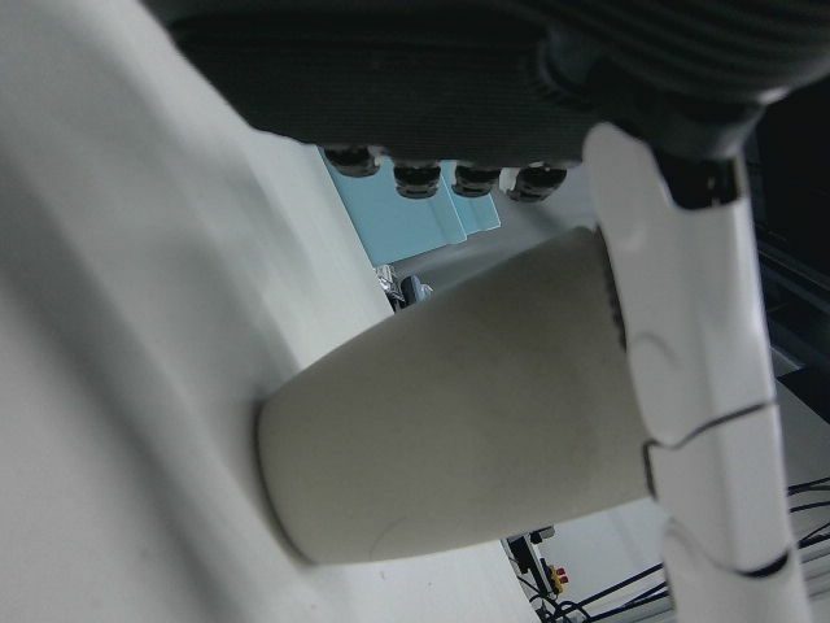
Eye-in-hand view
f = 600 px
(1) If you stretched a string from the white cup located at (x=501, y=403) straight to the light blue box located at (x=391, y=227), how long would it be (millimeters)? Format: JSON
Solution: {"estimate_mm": 400}
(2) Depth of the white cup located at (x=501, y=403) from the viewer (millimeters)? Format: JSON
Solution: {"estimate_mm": 142}
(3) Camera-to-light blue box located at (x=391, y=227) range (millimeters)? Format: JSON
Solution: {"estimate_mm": 529}
